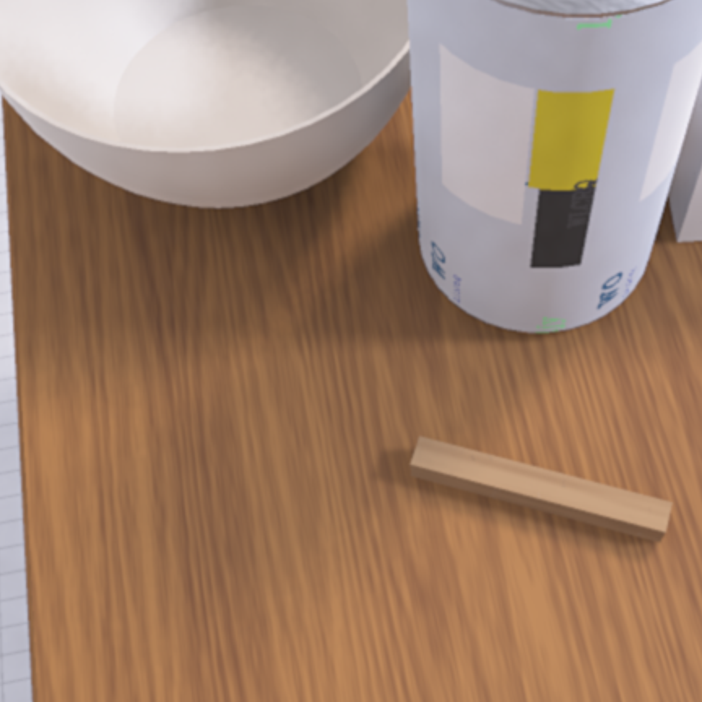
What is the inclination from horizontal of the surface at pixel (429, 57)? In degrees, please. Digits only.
90
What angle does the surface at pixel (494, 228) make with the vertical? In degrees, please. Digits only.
0
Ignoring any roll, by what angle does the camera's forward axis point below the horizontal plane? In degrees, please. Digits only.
61
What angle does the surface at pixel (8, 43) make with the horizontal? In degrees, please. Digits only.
72
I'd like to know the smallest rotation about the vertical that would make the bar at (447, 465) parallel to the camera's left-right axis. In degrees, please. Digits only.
18
